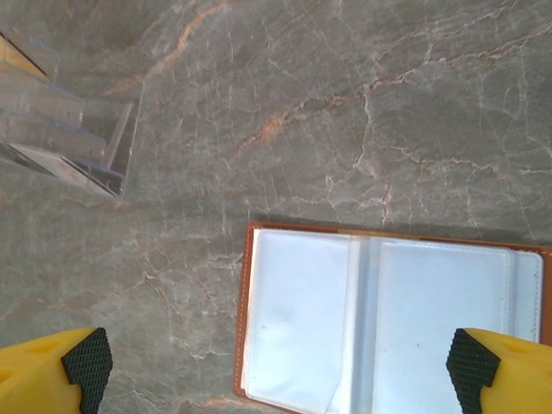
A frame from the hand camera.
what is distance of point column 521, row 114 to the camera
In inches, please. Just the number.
6.3
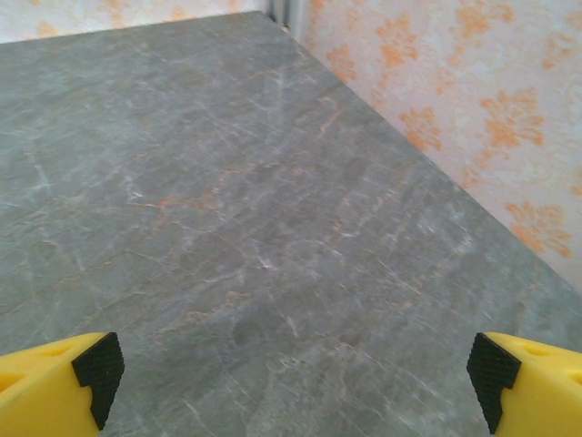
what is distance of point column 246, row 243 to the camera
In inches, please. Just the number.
8.8
